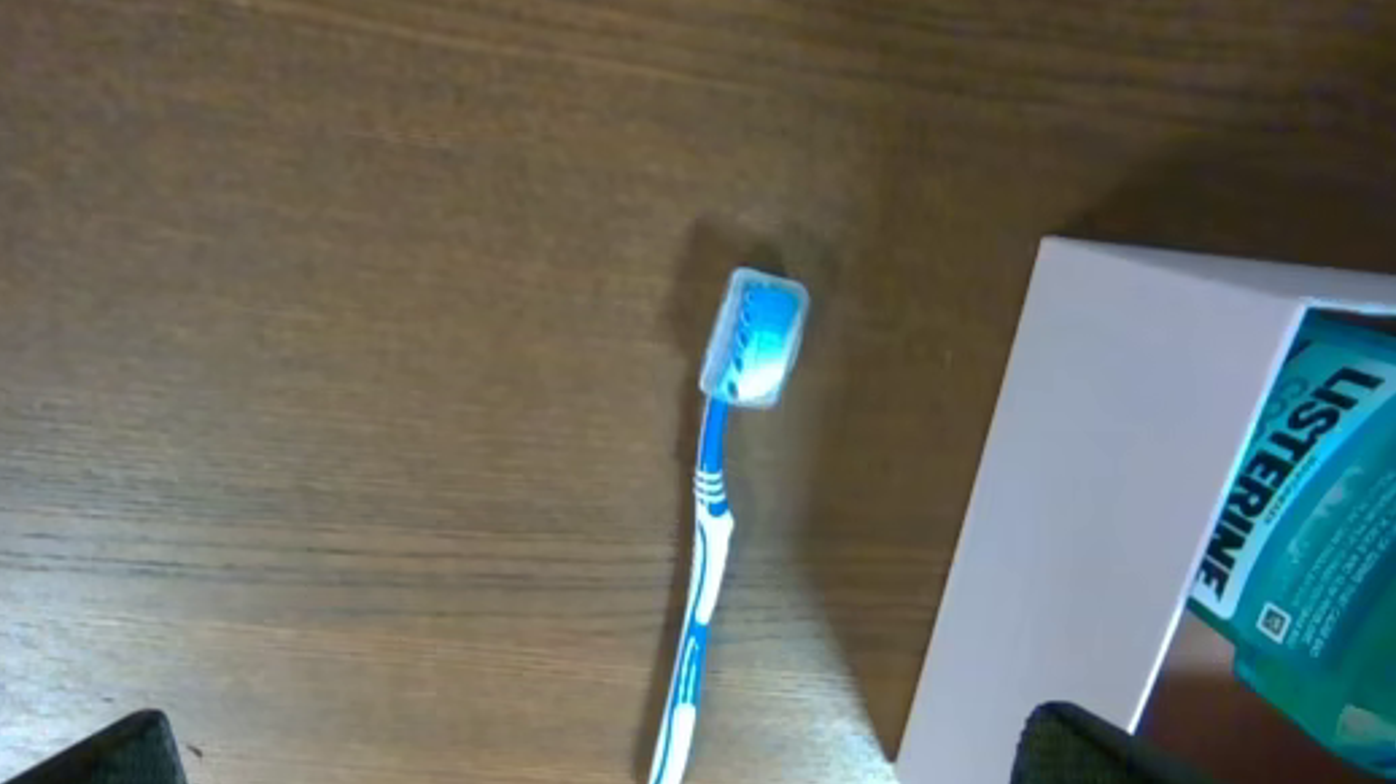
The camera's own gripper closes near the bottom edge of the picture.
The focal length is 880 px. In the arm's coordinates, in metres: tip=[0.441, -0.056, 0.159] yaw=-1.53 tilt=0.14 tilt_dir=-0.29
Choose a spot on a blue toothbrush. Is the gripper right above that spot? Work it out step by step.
Blue toothbrush: pixel (761, 313)
Spot straight below the gripper: (584, 375)
Offset right in the picture: about 0.047 m
Offset up in the picture: about 0.021 m
Picture right, in the arm's axes = (cos(yaw), sin(yaw)) = (cos(-1.53), sin(-1.53)) = (0.041, -0.999)
Picture up, in the arm's axes = (-sin(yaw), cos(yaw)) = (0.999, 0.041)
Move = offset right * picture right + offset up * picture up = 0.047 * (0.041, -0.999) + 0.021 * (0.999, 0.041) = (0.023, -0.046) m
Target = tip + move = (0.441, -0.056) + (0.023, -0.046) = (0.464, -0.102) m
Length of the move = sqrt(0.023^2 + (-0.046)^2) = 0.051 m
Lined up (within 0.02 m)? 0.051 >= 0.02, so no
